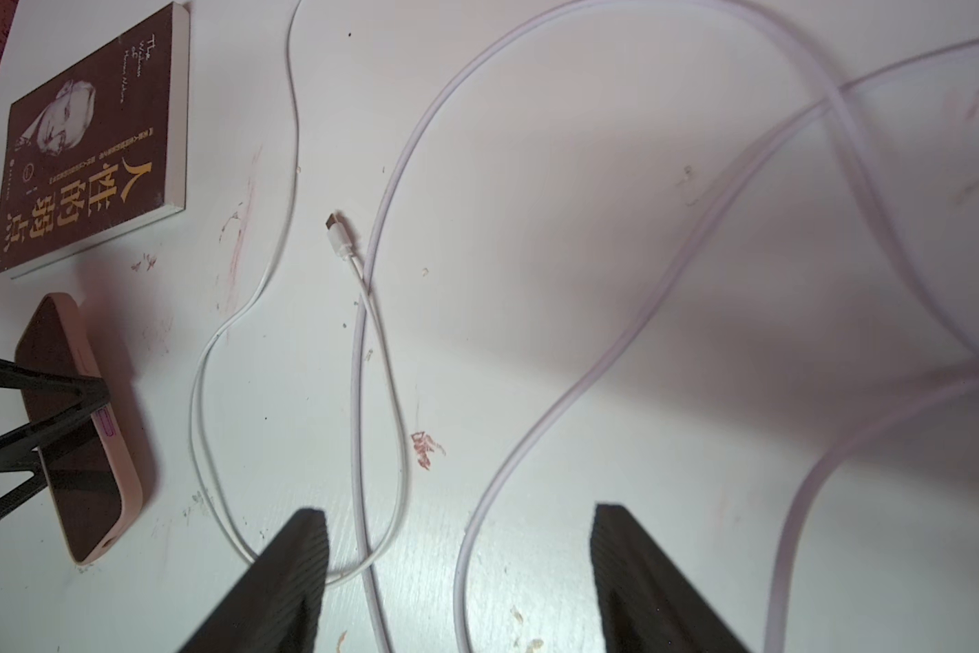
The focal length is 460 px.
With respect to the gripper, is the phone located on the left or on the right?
Left.

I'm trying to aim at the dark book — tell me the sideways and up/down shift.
Left 269mm / up 22mm.

